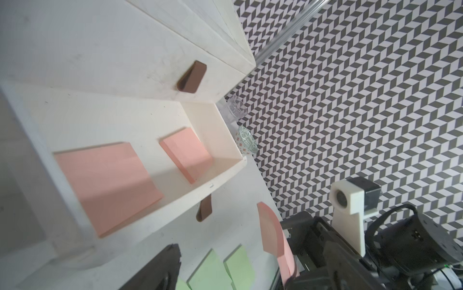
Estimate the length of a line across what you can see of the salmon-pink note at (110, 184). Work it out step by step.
Real size ≈ 8.0 cm
Opposite edges: (88, 148), (131, 216)
Apparent size = √((131 - 88)² + (216 - 148)²) = 80 px
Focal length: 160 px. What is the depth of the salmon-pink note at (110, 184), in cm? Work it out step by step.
Distance = focal length × real size / apparent size = 160 × 8.0 / 80 = 16.0 cm
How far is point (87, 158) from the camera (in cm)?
16.4
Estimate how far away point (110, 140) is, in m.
0.199
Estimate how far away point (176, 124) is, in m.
0.307
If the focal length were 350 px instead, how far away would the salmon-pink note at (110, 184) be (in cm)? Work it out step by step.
Distance = focal length × real size / apparent size = 350 × 8.0 / 80 = 35.0 cm
